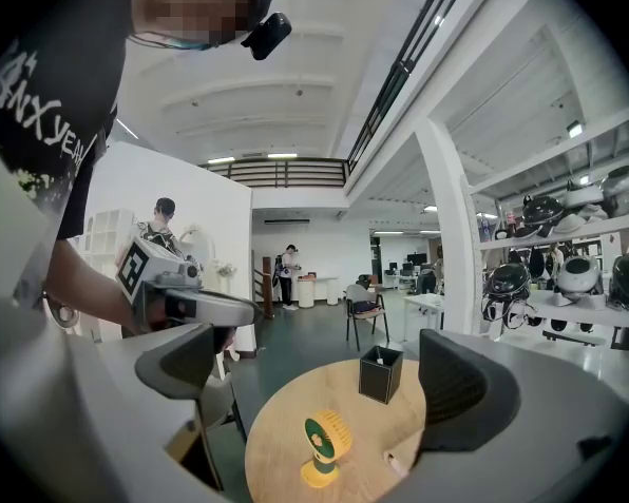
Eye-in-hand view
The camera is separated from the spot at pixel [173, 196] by 1.60 meters.
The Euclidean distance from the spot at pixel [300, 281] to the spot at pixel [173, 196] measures 3.22 meters.
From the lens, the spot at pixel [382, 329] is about 2.38 meters away.
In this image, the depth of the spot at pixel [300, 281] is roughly 4.05 meters.
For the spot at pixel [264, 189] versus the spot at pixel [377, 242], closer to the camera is the spot at pixel [264, 189].
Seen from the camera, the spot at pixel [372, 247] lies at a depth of 5.10 meters.
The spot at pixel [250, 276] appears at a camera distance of 1.71 meters.
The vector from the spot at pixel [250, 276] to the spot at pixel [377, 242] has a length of 4.48 meters.
